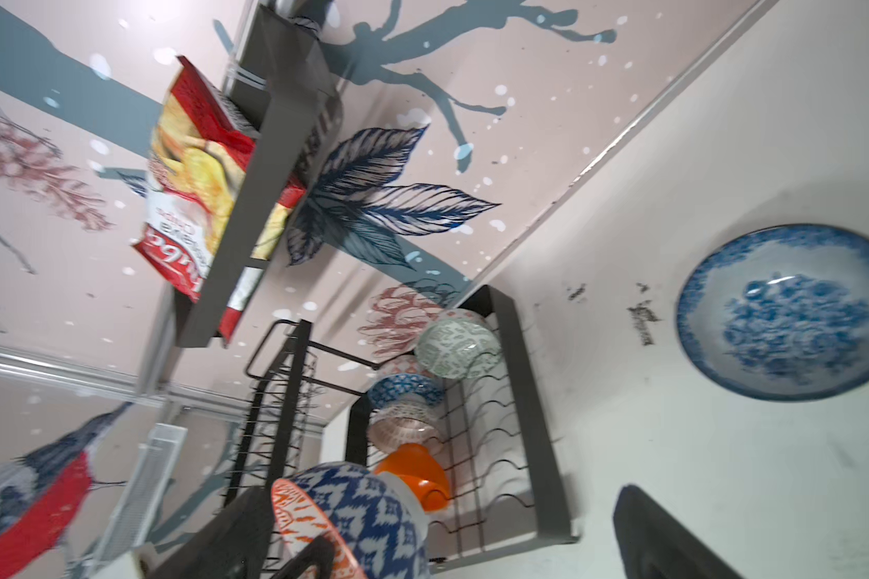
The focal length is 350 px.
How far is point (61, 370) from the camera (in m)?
0.707
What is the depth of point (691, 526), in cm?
27.3
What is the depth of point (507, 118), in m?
0.476
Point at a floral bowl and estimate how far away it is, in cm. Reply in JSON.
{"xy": [796, 307], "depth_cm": 26.0}
